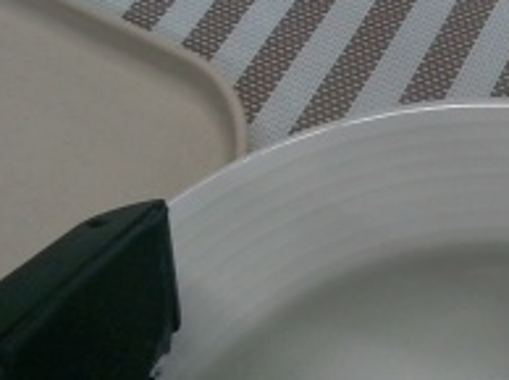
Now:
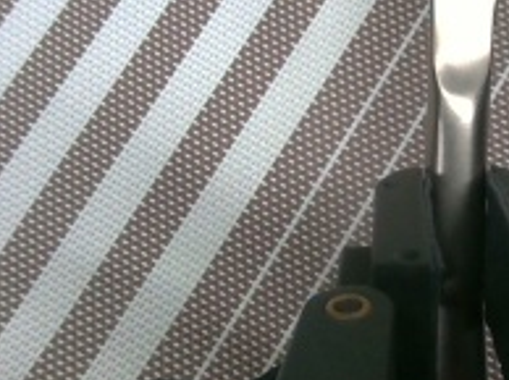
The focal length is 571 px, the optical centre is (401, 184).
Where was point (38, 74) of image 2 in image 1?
out of view
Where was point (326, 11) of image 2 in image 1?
out of view
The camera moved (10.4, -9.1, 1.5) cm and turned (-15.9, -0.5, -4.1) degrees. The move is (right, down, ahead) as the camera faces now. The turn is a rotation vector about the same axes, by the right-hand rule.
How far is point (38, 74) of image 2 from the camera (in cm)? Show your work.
Same point in image 1: out of view, so can't triangulate
Estimated depth ≈ 14.0 cm
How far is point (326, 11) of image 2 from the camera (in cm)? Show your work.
Same point in image 1: out of view, so can't triangulate
Estimated depth ≈ 14.3 cm
